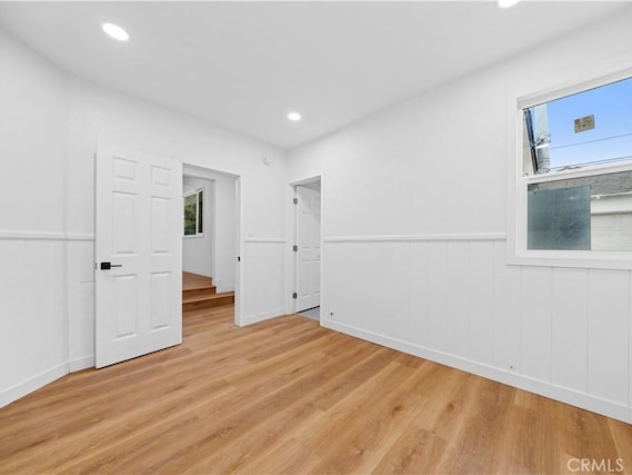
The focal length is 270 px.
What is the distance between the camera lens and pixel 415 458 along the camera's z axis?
4.56 ft

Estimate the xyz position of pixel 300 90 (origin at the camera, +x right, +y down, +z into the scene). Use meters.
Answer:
(-0.14, -1.44, 2.67)

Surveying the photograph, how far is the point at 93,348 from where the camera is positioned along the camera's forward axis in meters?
2.56

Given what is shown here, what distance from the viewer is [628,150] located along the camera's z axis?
1694 millimetres

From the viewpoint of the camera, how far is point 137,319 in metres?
2.77

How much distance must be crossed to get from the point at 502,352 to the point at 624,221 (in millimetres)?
1221

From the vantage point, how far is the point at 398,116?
9.36 feet

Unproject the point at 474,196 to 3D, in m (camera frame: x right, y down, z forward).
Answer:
(1.37, -0.35, 2.27)

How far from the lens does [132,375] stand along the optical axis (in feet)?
7.80

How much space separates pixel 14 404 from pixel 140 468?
1328 millimetres

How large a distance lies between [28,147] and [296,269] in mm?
3052

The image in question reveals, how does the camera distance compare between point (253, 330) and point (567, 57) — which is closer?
point (567, 57)

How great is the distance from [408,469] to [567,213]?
2006 mm

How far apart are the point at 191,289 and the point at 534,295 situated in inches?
195

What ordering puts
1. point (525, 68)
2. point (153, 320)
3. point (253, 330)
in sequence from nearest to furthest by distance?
point (525, 68) < point (153, 320) < point (253, 330)

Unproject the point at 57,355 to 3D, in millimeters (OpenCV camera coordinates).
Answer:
(-2110, 964, 2339)

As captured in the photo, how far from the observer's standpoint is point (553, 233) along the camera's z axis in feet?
6.41

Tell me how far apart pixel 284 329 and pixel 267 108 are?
265 centimetres

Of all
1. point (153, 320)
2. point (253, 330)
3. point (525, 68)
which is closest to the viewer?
point (525, 68)

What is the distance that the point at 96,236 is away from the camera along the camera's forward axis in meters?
2.55

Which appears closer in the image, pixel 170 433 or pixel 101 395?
pixel 170 433

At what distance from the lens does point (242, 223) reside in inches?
147
